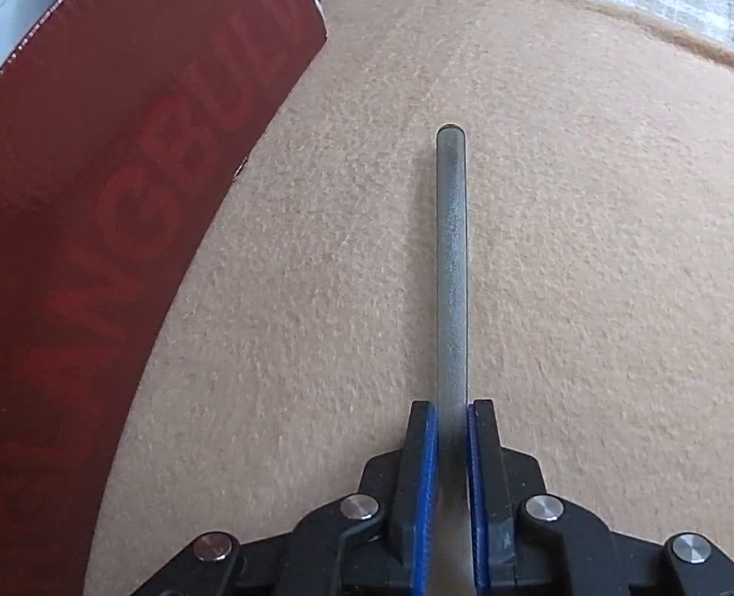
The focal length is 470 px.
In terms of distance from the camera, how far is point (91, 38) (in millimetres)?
97

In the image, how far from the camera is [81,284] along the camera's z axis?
12.6 cm

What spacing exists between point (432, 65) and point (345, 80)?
0.04m

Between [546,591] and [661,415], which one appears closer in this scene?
[546,591]

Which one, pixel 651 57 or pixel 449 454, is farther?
pixel 651 57

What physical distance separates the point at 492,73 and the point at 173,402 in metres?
0.17

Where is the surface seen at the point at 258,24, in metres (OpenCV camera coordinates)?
(-0.044, -0.099, 0.152)

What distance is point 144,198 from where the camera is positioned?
140 millimetres

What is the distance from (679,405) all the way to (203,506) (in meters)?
0.15

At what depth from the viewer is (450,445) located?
12.4 centimetres

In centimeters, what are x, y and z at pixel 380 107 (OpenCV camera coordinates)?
(0.3, -7.3, 17.3)

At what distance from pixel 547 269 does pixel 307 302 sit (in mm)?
77

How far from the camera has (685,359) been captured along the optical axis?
117 mm

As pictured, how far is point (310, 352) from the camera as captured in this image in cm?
14.7

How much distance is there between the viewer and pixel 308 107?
18.2 centimetres

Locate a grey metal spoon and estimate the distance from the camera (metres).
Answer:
[450, 259], 0.141 metres

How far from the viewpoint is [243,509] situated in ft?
0.45

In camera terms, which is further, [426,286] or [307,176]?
[307,176]
